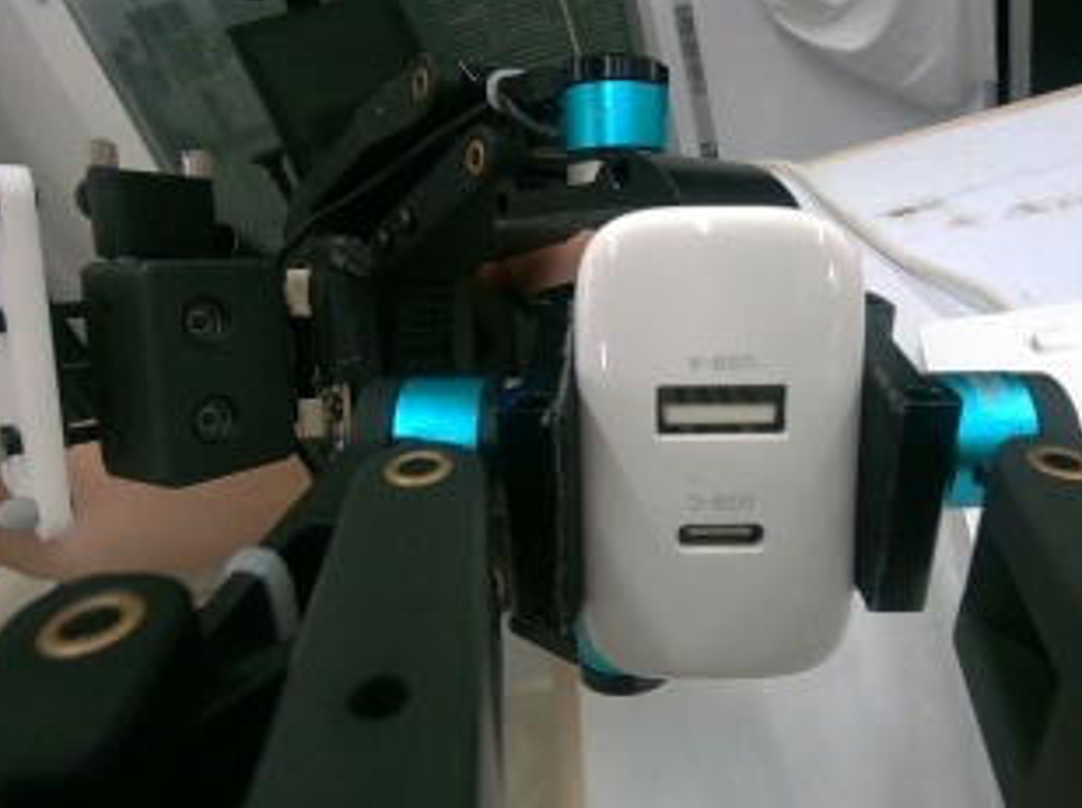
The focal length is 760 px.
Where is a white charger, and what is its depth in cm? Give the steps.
Position in the image: (716, 288)
Endpoints: (719, 208), (719, 676)
Apparent size = 676 - 208 = 468 px
Actual size: about 5.9 cm
Distance = focal length * actual size / apparent size = 760 * 5.9 / 468 = 9.6 cm
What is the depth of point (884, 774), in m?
0.181
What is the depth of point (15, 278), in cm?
12.9
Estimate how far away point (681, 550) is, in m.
0.094
